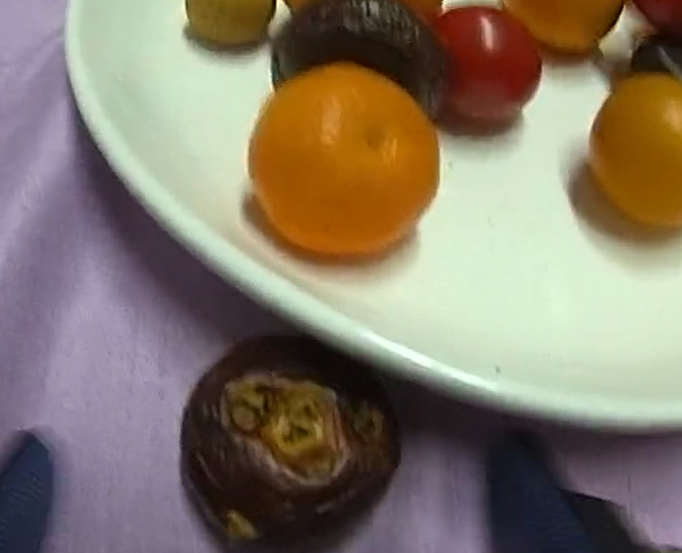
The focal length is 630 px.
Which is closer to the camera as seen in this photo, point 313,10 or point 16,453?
point 16,453

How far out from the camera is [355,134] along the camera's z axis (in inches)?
4.53

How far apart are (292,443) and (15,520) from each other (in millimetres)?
49

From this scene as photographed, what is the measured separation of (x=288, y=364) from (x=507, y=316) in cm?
5.1

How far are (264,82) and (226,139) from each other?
0.026 meters

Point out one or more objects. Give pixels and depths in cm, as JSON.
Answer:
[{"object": "dark fruit", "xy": [289, 446], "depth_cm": 10.1}]

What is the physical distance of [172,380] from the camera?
122 millimetres

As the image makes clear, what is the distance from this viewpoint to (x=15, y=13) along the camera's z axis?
186mm

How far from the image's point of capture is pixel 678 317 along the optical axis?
0.135 metres

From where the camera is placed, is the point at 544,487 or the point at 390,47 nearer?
the point at 544,487

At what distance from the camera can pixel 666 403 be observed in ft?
0.305

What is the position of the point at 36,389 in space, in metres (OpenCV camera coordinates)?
(-0.061, 0.023, 0.115)

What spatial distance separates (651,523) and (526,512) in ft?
0.125

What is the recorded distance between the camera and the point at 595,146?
0.458 ft

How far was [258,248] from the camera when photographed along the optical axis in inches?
4.84

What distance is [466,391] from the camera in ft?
0.302

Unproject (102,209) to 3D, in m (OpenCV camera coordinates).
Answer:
(-0.055, -0.016, 0.139)

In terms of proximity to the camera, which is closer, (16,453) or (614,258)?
(16,453)
